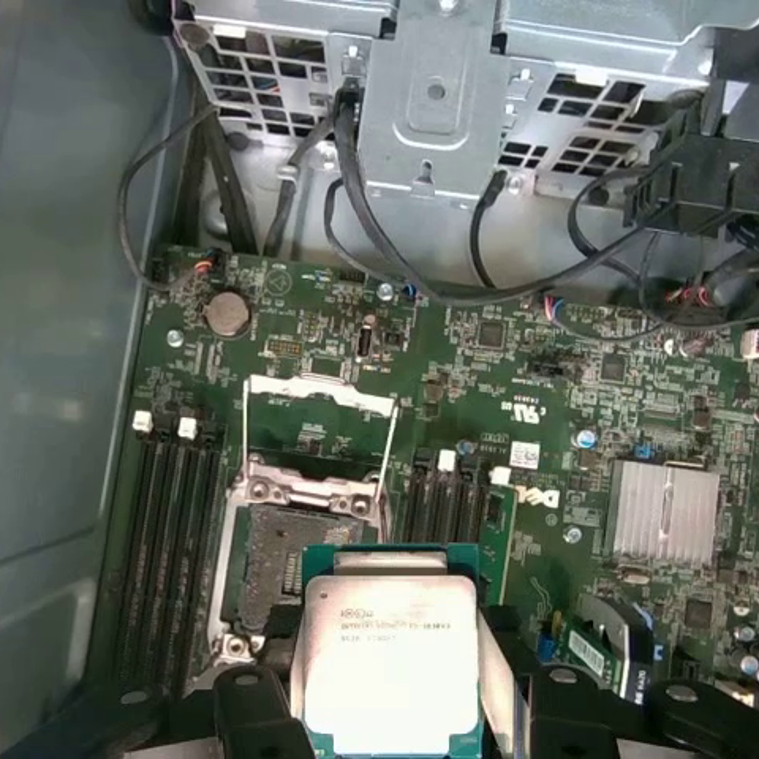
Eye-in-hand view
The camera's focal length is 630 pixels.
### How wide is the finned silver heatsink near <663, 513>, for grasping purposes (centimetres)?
5 centimetres

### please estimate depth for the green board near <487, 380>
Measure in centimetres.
29 centimetres

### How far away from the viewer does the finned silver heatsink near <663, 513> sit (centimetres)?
28 centimetres

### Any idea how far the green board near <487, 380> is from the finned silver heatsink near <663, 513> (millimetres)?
96 millimetres

